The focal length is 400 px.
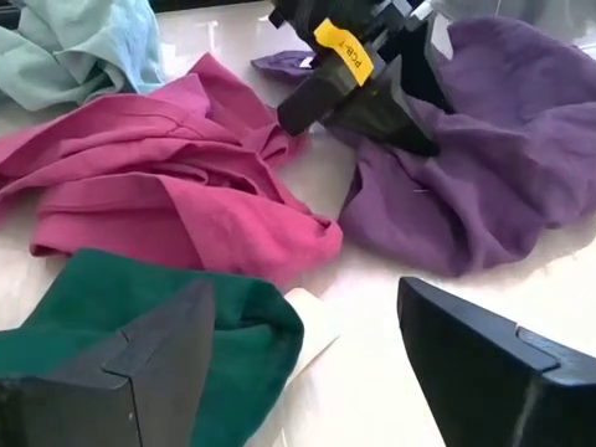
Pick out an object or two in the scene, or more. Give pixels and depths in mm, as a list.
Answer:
- green towel [117, 316]: 181 mm

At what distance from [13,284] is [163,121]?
0.123 meters

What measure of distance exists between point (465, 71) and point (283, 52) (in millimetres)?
156

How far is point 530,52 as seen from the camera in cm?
27.5

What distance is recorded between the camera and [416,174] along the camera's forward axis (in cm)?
24.1

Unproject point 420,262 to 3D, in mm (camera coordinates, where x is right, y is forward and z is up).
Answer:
(66, 225, -21)

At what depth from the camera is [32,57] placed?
0.927 ft

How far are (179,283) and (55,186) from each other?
105 millimetres

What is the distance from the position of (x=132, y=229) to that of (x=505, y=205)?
20.2 cm

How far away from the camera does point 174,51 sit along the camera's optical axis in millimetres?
389

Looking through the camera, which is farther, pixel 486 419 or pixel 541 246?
pixel 541 246

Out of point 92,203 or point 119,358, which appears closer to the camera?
point 119,358

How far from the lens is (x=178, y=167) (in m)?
0.227

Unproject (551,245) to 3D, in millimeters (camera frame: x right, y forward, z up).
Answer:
(146, 242, -13)

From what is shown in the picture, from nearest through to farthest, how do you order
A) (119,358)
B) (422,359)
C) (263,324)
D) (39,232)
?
(119,358), (422,359), (263,324), (39,232)

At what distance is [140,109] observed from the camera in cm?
23.7

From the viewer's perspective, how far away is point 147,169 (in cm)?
22.7

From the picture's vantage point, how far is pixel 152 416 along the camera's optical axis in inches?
2.52
